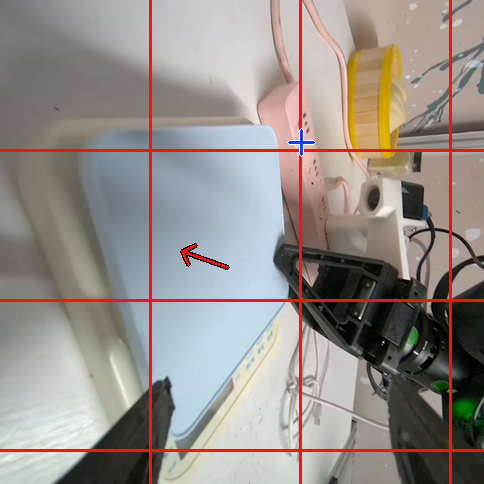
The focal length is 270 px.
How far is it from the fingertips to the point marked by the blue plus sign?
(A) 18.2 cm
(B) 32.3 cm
(A)
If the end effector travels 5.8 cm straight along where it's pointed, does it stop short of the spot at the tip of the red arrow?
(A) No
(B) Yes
(A)
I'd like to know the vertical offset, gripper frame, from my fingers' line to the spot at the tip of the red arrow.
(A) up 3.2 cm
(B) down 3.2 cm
(A)
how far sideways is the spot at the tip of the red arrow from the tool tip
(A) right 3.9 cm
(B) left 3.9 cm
(B)
